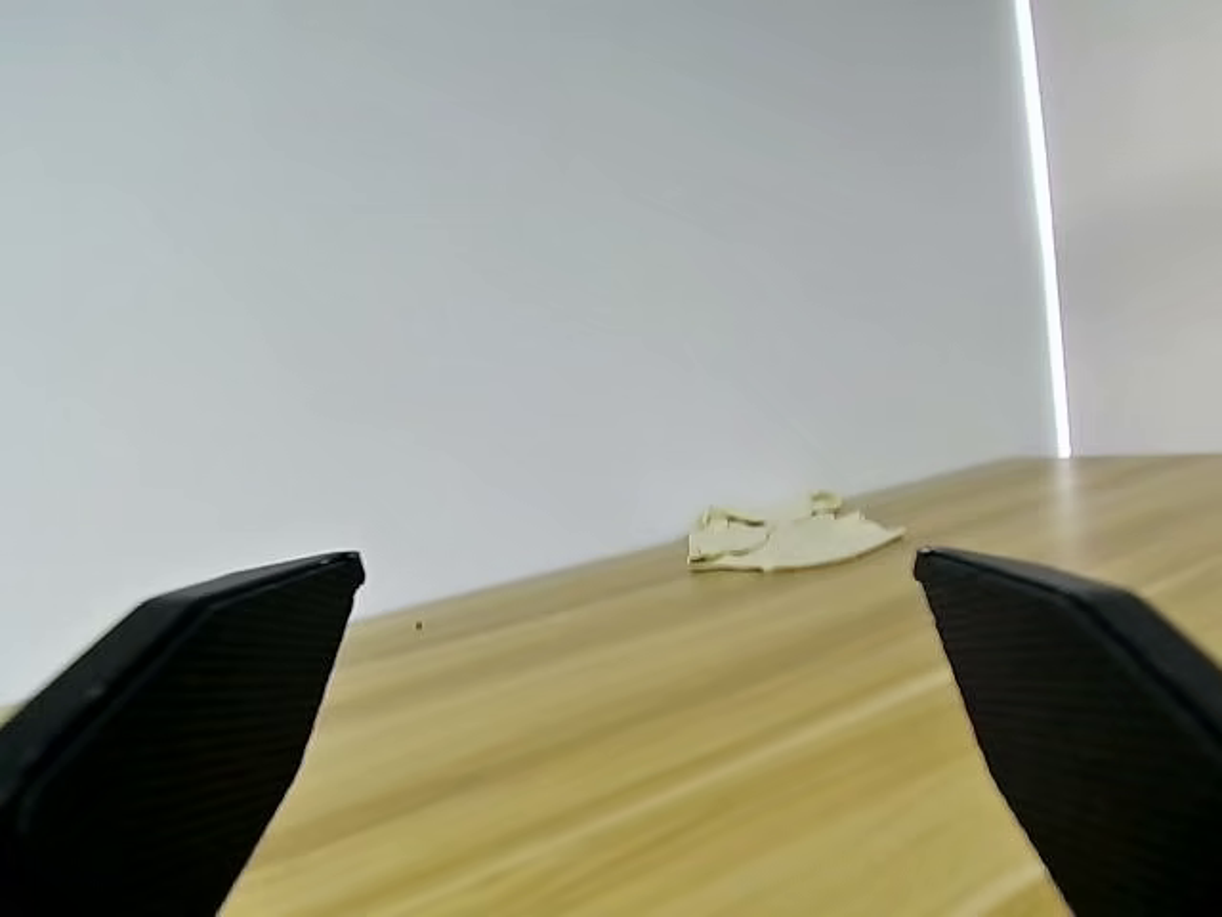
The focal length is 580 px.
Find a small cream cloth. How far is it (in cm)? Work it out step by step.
Location: (804, 533)
Opposite edges: (689, 549), (870, 520)
Size in pixels = sqrt((870 - 689)^2 + (549 - 520)^2) = 183 px
Actual size ≈ 21.1 cm
Depth = focal length * actual size / size in pixels = 580 * 21.1 / 183 = 66.9 cm
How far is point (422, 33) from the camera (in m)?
0.574
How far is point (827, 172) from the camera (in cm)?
74.1
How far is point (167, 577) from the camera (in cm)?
55.6
